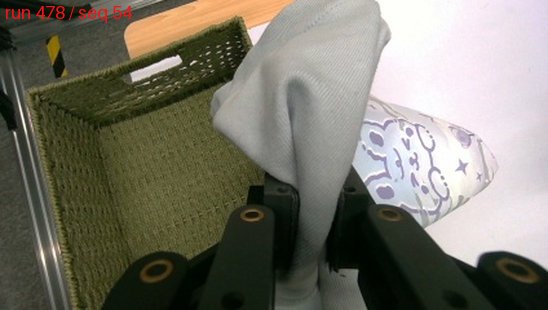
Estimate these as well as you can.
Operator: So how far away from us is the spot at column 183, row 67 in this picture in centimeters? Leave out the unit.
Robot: 36.5
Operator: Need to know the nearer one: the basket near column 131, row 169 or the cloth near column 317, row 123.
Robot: cloth
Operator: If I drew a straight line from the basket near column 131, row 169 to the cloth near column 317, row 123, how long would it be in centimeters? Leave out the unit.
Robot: 39.3
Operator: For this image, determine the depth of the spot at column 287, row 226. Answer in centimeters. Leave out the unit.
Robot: 8.4
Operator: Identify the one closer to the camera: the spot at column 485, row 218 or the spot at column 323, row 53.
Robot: spot at column 323, row 53
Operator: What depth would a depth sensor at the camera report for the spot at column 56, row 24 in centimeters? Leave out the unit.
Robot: 117.7
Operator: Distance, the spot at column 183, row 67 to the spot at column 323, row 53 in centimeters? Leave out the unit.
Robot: 32.3
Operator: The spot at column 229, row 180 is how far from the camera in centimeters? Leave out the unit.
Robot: 39.7
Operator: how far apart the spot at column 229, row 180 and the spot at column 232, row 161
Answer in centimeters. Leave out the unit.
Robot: 2.6
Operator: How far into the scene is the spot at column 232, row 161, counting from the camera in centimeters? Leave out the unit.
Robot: 40.1
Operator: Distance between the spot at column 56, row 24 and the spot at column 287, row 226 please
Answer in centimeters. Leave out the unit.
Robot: 154.2
